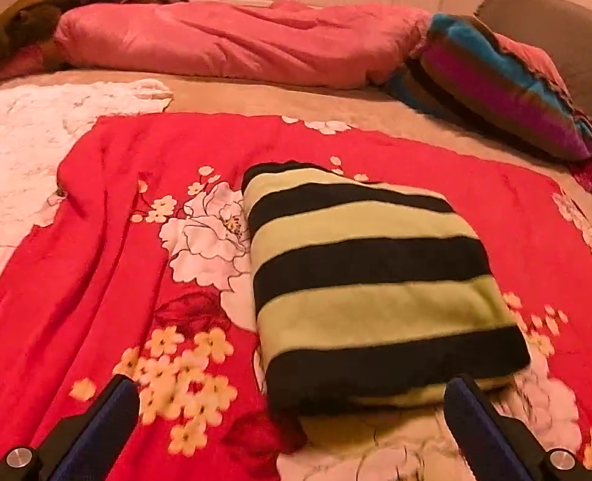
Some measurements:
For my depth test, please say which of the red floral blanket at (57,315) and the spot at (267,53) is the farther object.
Of the red floral blanket at (57,315) and the spot at (267,53), the one sitting further away is the spot at (267,53).
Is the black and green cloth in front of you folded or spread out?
Folded
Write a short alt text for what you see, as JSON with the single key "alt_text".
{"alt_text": "A striped cloth on a red floral blanket, seen between two gripper fingers, with pink bedding behind"}
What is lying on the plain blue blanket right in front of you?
The blanket is red and floral, not plain blue; a striped cloth is on it.
